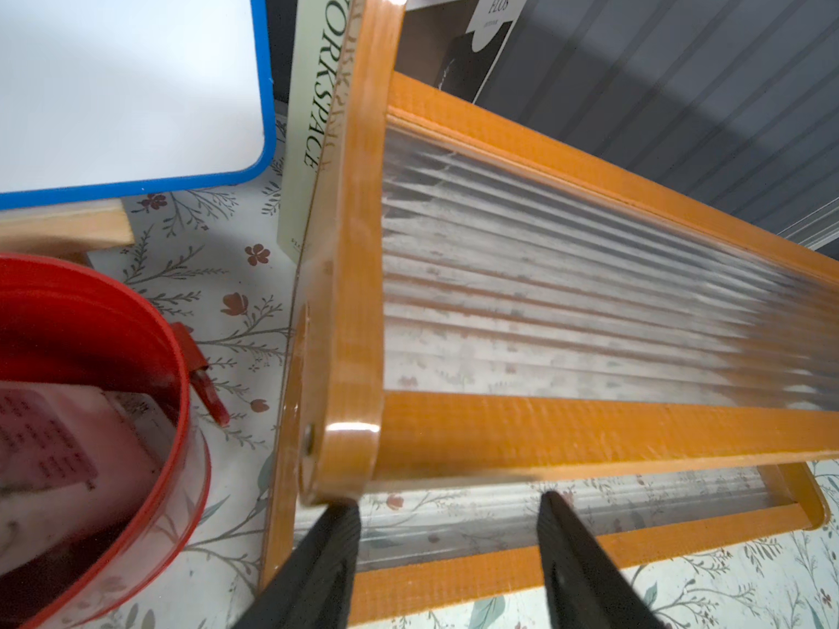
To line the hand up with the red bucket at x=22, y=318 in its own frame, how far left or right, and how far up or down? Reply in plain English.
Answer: The sideways and vertical offset from the gripper's axis to the red bucket at x=22, y=318 is 14.3 centimeters to the left and 2.7 centimeters up.
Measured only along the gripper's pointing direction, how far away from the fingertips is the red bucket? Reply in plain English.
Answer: To be level with the red bucket, the gripper must still advance 4.6 centimeters.
